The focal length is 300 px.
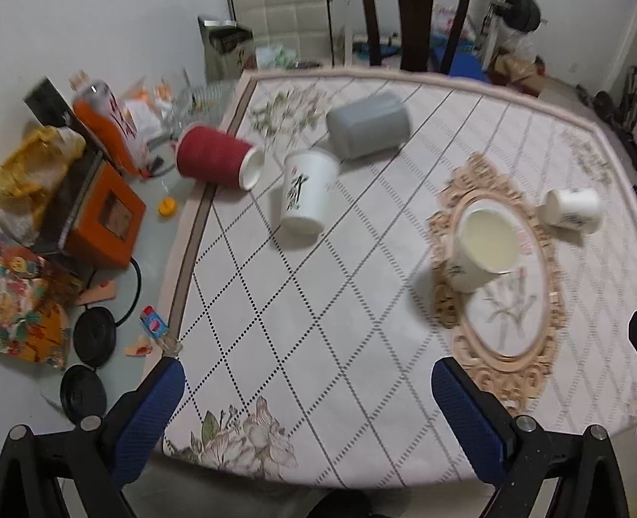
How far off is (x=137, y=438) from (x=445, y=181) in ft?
1.490

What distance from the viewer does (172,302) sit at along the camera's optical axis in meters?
0.360

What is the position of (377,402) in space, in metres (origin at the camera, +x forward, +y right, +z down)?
(0.294, 0.065, 0.153)

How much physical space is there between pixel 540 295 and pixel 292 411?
353mm

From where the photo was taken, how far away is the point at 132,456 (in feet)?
0.202

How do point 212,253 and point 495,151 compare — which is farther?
point 495,151

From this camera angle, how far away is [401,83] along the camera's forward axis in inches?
20.58

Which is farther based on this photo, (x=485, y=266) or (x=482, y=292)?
(x=482, y=292)

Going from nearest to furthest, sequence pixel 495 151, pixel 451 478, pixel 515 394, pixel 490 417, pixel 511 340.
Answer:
pixel 490 417 → pixel 451 478 → pixel 515 394 → pixel 511 340 → pixel 495 151

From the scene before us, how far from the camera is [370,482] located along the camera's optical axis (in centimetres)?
25.6

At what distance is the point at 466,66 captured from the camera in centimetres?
137.3

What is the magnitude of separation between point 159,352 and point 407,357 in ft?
0.986

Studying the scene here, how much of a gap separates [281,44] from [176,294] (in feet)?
3.962

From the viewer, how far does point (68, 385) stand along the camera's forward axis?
0.298m

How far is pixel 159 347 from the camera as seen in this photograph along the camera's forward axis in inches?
13.22

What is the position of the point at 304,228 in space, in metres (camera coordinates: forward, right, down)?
(0.368, -0.017, -0.037)

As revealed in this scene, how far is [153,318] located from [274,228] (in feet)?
0.655

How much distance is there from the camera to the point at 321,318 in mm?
340

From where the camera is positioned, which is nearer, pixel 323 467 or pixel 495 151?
pixel 323 467

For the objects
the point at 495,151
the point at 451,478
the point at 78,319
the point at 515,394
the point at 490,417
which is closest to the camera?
the point at 490,417

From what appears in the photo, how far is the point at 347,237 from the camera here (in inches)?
15.01

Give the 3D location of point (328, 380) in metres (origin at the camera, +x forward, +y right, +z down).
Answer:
(0.309, 0.011, 0.131)

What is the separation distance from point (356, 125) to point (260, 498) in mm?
680
